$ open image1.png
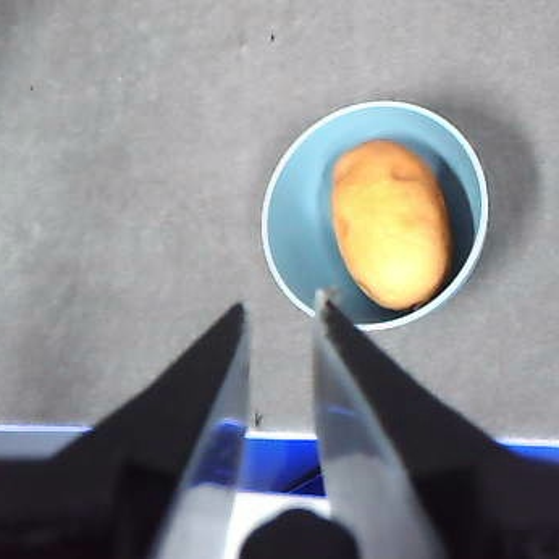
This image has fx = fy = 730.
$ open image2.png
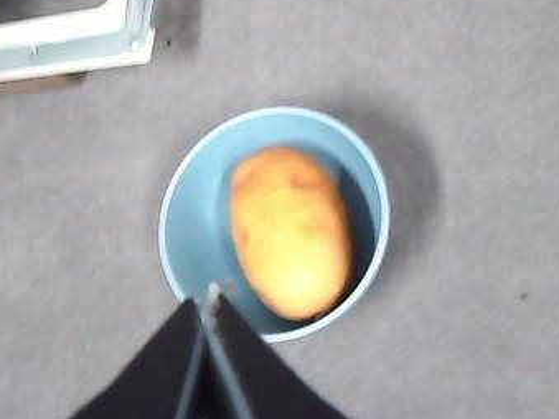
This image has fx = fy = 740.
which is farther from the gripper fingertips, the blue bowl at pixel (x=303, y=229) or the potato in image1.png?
the blue bowl
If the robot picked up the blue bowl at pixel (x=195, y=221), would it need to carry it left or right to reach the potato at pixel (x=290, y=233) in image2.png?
right
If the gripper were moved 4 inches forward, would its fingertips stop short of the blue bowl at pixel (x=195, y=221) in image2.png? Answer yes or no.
yes
